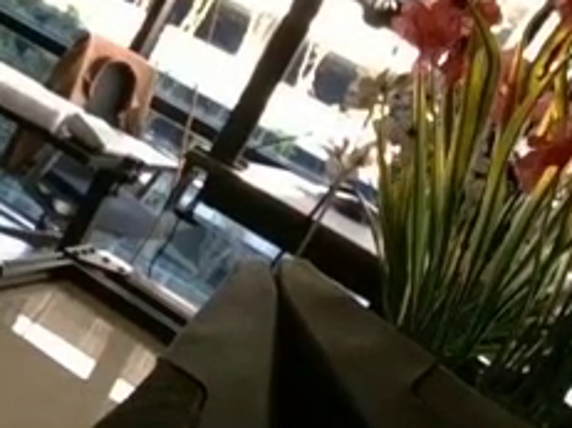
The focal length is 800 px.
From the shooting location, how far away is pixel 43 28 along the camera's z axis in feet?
11.806

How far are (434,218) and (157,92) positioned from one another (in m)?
3.281

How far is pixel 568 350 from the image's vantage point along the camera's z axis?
0.312m

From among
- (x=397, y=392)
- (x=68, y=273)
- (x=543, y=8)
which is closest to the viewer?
(x=397, y=392)

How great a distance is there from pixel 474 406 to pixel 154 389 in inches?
1.05

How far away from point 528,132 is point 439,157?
4.7 centimetres

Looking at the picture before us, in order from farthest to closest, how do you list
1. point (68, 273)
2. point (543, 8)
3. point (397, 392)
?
point (68, 273)
point (543, 8)
point (397, 392)

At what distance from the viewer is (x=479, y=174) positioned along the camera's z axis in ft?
1.124

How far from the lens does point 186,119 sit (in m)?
3.526

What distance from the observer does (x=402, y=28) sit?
15.37 inches

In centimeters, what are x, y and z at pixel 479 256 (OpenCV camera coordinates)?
(7.6, 1.6, 33.6)

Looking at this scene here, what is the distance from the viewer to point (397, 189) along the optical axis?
1.245ft

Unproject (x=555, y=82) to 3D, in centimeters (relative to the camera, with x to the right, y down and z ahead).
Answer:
(9.9, -4.9, 31.1)

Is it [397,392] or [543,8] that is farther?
[543,8]

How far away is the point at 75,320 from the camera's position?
28.73 inches

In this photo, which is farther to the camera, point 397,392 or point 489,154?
point 489,154

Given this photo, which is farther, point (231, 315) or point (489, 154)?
point (489, 154)

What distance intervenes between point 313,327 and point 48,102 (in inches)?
83.00

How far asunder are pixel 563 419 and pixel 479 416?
0.272 metres

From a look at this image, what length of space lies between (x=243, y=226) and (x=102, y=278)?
0.381m

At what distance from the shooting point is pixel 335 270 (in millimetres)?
1134

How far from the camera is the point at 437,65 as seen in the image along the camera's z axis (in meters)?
0.368

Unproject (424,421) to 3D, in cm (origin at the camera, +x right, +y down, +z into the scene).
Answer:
(1.1, 1.6, 6.7)
